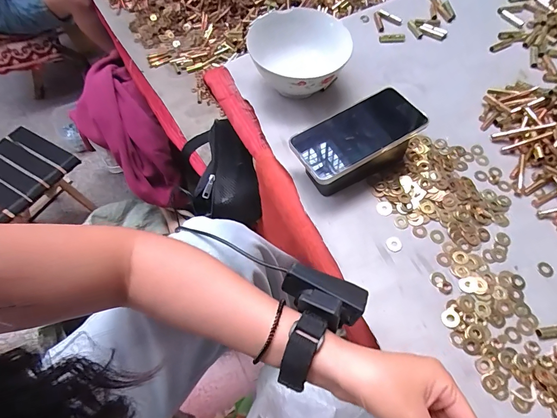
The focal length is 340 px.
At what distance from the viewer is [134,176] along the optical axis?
0.957 metres

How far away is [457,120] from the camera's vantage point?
1.618 ft

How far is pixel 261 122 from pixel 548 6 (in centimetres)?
58.2

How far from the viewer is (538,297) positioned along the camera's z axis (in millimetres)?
363

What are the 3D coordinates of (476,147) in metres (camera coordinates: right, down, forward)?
(0.274, -0.085, 0.466)

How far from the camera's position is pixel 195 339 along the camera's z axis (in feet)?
1.148

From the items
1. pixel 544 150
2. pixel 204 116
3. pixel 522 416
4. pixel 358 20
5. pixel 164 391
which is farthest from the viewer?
pixel 204 116

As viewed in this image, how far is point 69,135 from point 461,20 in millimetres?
1283

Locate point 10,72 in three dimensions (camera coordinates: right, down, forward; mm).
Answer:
(-1040, -529, 1303)

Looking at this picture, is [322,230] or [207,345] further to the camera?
[322,230]

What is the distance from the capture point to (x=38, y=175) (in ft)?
3.066

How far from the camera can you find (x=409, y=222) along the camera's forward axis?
1.351ft

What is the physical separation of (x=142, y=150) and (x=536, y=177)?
86.7 cm

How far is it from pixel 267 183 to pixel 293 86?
0.445 feet

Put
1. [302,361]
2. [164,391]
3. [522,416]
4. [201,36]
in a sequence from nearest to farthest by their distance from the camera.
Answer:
[302,361]
[522,416]
[164,391]
[201,36]

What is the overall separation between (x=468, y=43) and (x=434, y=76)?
109 mm

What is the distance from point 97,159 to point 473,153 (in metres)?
1.239

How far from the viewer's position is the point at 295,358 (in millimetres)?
251

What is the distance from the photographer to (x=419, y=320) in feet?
1.157

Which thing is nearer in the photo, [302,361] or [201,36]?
[302,361]

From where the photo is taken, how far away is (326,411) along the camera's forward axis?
0.431 metres

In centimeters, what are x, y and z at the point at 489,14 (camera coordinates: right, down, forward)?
(37.9, -34.8, 60.4)

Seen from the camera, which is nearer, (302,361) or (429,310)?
(302,361)
